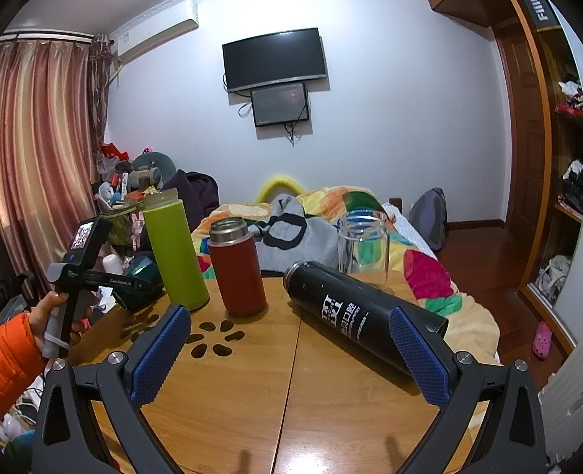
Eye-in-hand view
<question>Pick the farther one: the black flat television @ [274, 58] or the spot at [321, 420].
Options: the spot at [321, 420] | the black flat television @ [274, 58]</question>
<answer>the black flat television @ [274, 58]</answer>
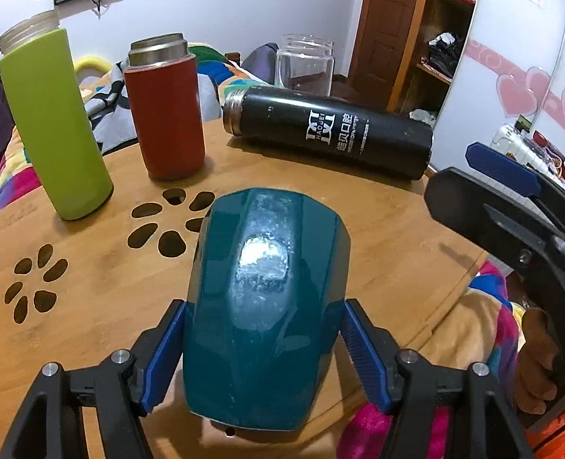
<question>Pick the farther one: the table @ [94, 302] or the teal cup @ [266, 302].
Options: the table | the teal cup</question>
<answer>the table</answer>
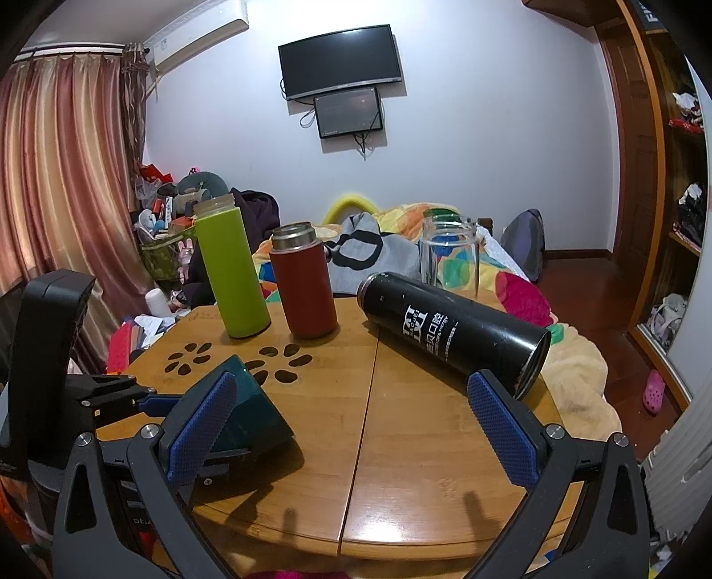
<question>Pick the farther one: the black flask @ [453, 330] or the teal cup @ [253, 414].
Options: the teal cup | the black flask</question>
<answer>the black flask</answer>
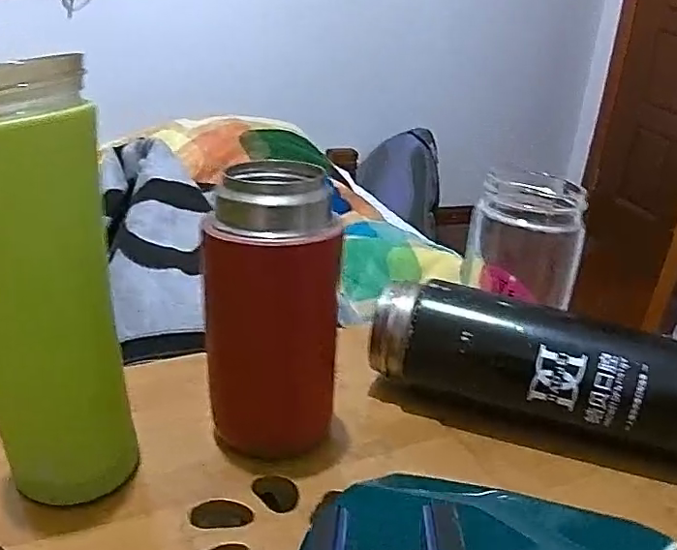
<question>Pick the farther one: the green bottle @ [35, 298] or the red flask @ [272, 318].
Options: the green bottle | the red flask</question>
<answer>the red flask</answer>
